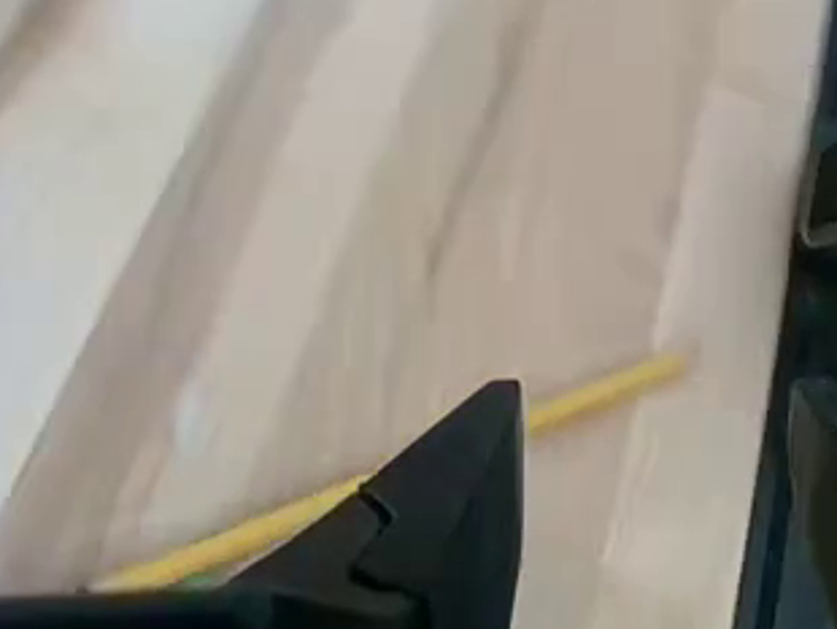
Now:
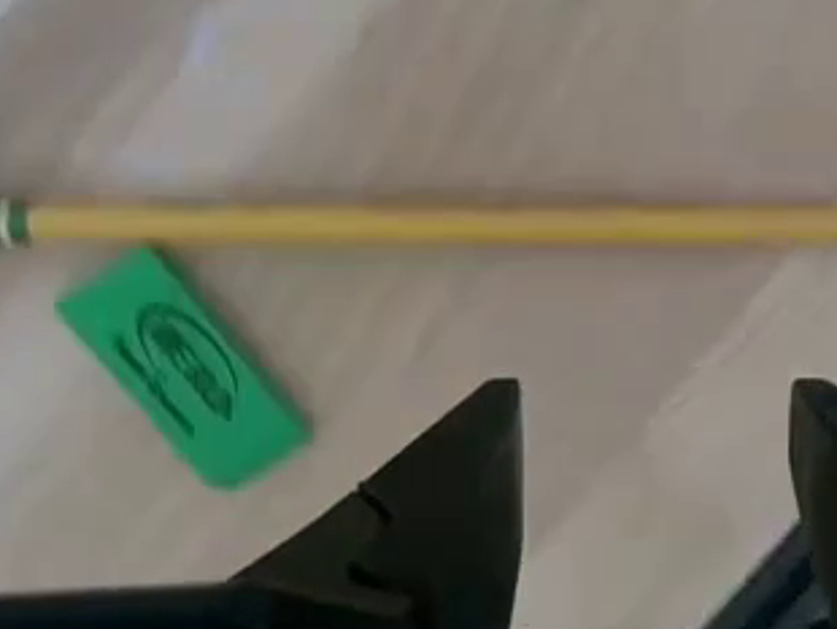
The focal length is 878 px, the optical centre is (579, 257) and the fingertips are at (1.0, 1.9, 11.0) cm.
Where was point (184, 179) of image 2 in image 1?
[202, 515]
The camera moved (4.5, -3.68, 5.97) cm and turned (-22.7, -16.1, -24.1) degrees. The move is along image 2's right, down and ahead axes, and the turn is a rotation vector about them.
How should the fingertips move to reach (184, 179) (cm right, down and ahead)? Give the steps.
Same point in image 1: (202, 515)
Lens distortion: small
Without the rotation = (202, 515) rotated by (22.7, 16.1, 24.1) degrees = (472, 49)
Shift in x = 472 − 184 = 288 px
Pixels from centre = 472 − 579 = -107 px
Depth = (focal length × move right − pixels from centre × move ahead) / shift = (878 × 4.5 − (-107) × 5.97) / 288 = (3951 − (-638.79)) / 288 = 4589.79 / 288 = 15.9 cm
Right of the camera = (x − centre x) × depth / focal length = (184 − 579) × 15.9 / 878 = -7.2 cm
Down from the camera = (y − centre y) × depth / focal length = (179 − 257) × 15.9 / 878 = -1.4 cm
Offset = (right, down, depth) − fingertips = (-7.2, -1.4, 15.9) − (1.0, 1.9, 11.0) = (-8.2, -3.3, 4.9) cm
Would the fingertips close on that exact spot? no
